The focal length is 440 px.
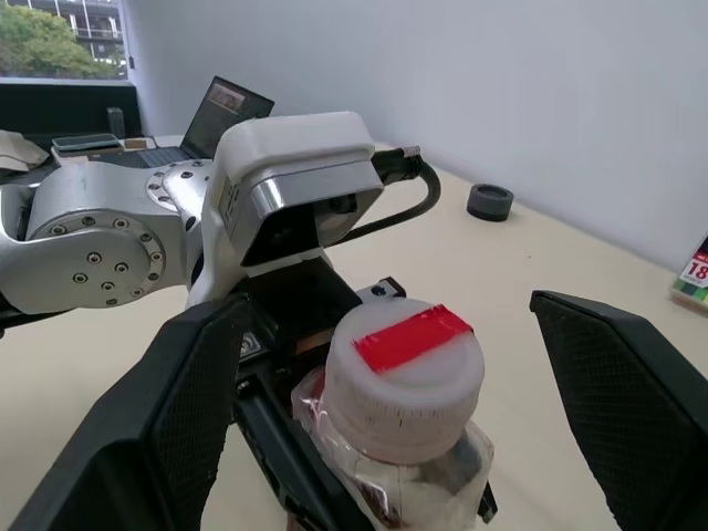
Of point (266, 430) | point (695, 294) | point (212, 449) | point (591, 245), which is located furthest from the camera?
point (591, 245)

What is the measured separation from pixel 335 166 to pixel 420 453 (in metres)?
0.079

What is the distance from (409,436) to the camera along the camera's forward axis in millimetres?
103

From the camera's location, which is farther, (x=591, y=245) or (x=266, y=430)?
(x=591, y=245)

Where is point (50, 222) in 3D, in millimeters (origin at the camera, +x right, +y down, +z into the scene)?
(-123, -19, 179)

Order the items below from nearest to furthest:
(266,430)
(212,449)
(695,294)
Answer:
1. (212,449)
2. (266,430)
3. (695,294)

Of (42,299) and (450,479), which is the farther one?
(42,299)

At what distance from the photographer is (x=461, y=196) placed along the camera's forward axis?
676 mm

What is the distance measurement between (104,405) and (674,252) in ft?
2.136

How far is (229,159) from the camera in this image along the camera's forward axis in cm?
11.9

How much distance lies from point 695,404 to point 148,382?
3.11 inches

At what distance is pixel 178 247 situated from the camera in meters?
0.205

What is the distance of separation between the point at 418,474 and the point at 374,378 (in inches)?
1.17

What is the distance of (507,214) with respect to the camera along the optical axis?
610 millimetres

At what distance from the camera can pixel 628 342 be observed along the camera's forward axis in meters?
0.072

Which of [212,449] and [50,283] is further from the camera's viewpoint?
[50,283]

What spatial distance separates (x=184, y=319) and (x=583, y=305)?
78 mm

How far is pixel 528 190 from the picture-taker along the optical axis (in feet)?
2.185

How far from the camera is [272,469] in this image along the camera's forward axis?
128 mm

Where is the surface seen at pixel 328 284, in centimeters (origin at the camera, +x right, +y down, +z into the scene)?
(-0.8, 0.7, 17.0)

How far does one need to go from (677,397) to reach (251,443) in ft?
0.384

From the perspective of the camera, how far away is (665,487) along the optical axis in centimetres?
6.3

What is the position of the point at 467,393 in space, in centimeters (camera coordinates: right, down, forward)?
(2.8, 3.0, 10.2)
